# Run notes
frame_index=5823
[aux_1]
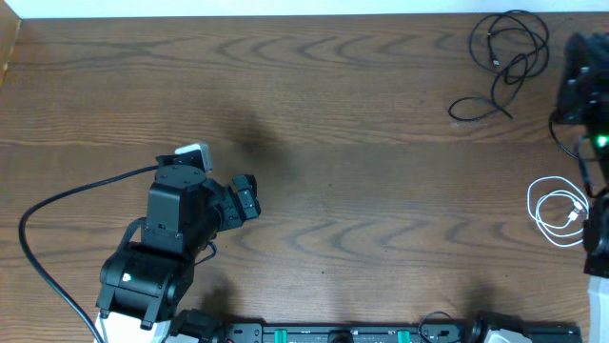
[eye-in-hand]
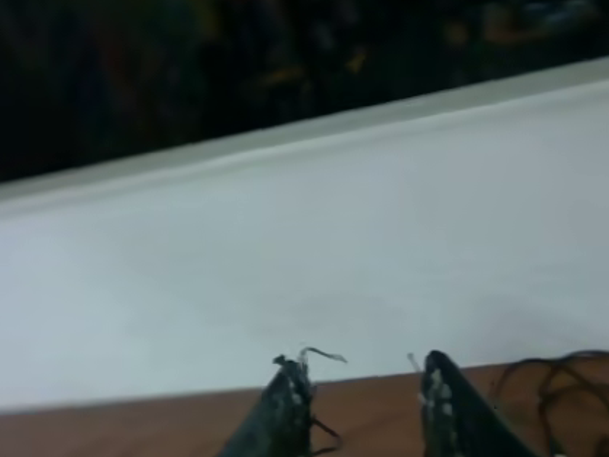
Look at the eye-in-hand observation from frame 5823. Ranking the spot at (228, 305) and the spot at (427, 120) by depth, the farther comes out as the spot at (228, 305).
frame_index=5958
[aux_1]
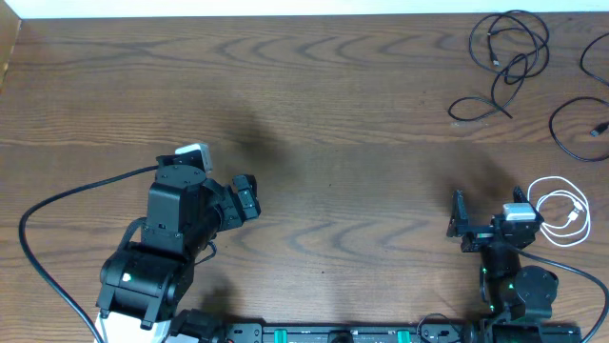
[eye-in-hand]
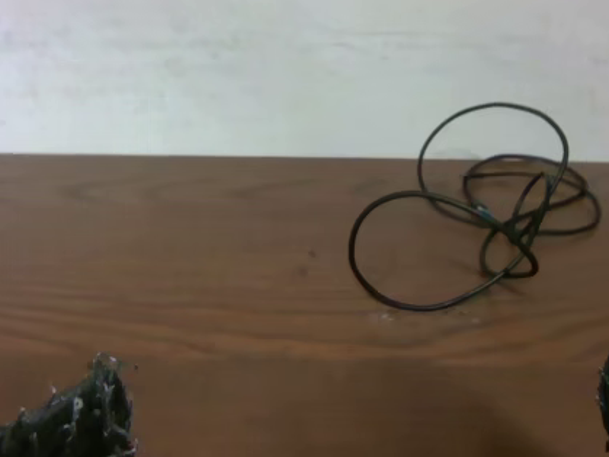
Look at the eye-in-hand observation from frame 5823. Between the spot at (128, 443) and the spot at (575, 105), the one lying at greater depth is the spot at (128, 443).
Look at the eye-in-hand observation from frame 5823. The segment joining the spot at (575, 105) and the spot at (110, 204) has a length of 21.2 in.
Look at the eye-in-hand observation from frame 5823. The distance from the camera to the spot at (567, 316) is 22.4 in.
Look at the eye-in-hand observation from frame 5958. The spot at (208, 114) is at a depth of 23.8 in.
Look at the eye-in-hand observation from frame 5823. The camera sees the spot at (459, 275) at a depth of 22.3 in.
